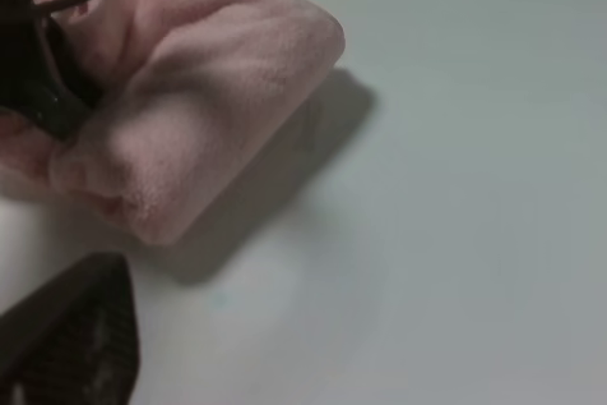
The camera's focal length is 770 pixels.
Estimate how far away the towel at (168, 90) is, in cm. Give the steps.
Physical size: about 12.8 cm
Endpoints: (65, 30), (262, 146)
Size in pixels = sqrt((262 - 65)^2 + (146 - 30)^2) = 229 px
Depth = focal length * physical size / size in pixels = 770 * 12.8 / 229 = 43.0 cm
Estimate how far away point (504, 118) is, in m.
0.510
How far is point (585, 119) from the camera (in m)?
0.519
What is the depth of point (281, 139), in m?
0.473
